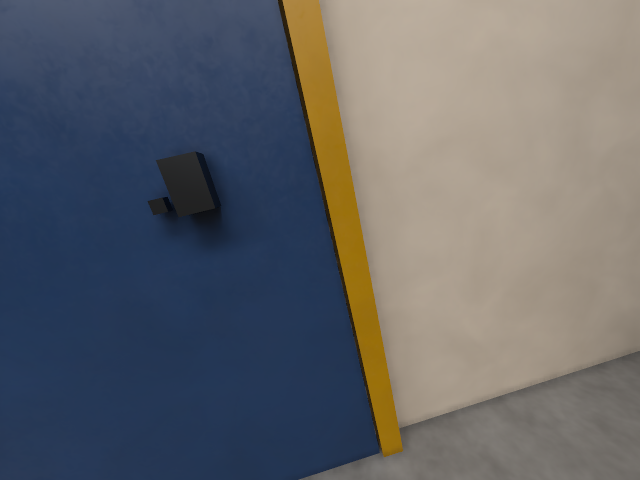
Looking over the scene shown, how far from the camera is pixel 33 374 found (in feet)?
2.458

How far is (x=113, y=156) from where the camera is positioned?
631 mm

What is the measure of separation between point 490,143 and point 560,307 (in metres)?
0.842

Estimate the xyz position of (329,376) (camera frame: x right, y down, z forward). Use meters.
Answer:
(0.037, 0.526, 0.902)

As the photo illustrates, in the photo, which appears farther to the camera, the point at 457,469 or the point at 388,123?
the point at 457,469

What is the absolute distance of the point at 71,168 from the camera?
62.5 centimetres

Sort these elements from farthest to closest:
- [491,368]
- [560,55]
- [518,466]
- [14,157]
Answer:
[491,368], [518,466], [560,55], [14,157]

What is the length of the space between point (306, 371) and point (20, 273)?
92.7cm

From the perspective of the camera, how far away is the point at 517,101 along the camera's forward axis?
2.644 ft

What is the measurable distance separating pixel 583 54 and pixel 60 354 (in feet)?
6.530

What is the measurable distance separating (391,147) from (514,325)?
0.977 m

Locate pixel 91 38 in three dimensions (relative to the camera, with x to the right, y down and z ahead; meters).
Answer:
(-0.552, -0.487, 0.565)

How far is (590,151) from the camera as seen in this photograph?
2.915 ft

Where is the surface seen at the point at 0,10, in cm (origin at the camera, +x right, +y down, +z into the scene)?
(-72.7, -52.2, 53.2)

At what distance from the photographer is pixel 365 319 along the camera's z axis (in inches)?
32.93

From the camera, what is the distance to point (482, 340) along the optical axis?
1048 mm

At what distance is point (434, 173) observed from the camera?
830 millimetres

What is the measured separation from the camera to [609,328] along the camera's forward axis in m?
1.134

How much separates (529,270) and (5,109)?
1.769m

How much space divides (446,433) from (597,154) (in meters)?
1.305

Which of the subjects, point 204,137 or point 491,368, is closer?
point 204,137

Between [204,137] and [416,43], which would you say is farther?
[416,43]

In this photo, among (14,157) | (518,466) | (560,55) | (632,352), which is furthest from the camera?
(632,352)
